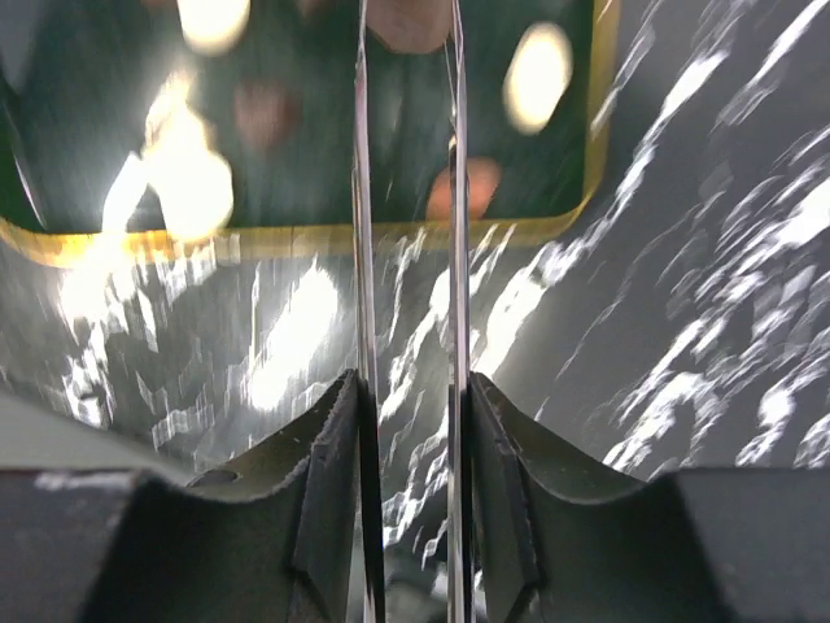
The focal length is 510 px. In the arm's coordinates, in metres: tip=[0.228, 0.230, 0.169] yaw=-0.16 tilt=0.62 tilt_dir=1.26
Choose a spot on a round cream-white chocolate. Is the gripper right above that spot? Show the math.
Round cream-white chocolate: at (540, 72)
Spot straight below the gripper: (387, 280)
Error right in the picture ≈ 0.082 m
Error up in the picture ≈ 0.114 m
Picture right, in the arm's axes = (cos(yaw), sin(yaw)) = (cos(-0.16), sin(-0.16)) = (0.987, -0.159)
Picture up, in the arm's axes = (-sin(yaw), cos(yaw)) = (0.159, 0.987)
Move = error right × picture right + error up × picture up = 0.082 × (0.987, -0.159) + 0.114 × (0.159, 0.987) = (0.099, 0.099) m
New position = tip + move = (0.228, 0.230) + (0.099, 0.099) = (0.327, 0.329) m
Distance to move = √(0.099² + 0.099²) = 0.140 m
Lined up (within 0.02 m)? 0.140 ≥ 0.02, so no
